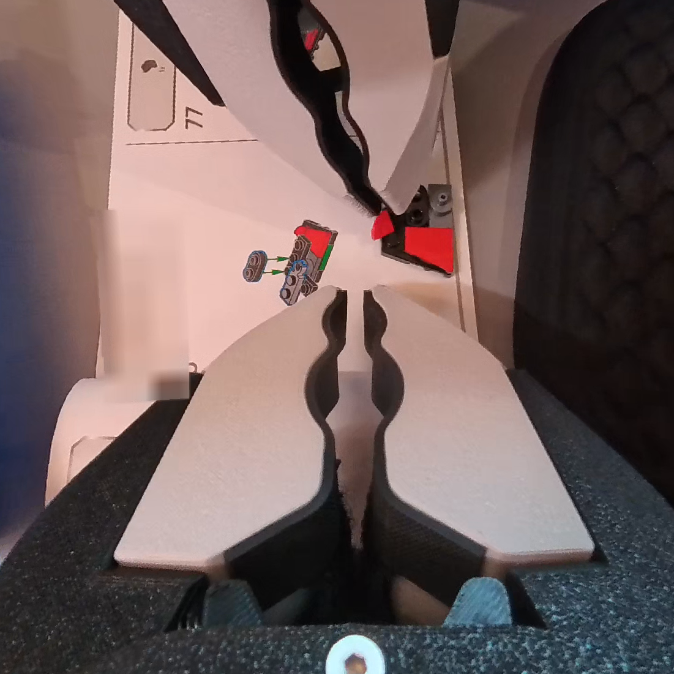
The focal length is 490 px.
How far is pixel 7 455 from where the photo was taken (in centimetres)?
16.3

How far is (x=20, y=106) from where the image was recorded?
0.610ft

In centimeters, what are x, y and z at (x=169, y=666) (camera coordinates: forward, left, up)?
(5.2, 1.7, -3.3)

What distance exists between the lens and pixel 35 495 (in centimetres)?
16.1

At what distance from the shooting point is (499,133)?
0.179m

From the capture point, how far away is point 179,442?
0.082 meters

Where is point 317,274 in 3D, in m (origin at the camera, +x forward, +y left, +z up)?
(0.171, 0.007, 0.022)

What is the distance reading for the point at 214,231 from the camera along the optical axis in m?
0.175

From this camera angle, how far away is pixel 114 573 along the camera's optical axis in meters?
0.065

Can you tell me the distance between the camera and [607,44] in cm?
16.5

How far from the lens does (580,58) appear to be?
16.7 centimetres

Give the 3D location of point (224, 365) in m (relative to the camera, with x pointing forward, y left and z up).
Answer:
(0.099, 0.022, -0.005)
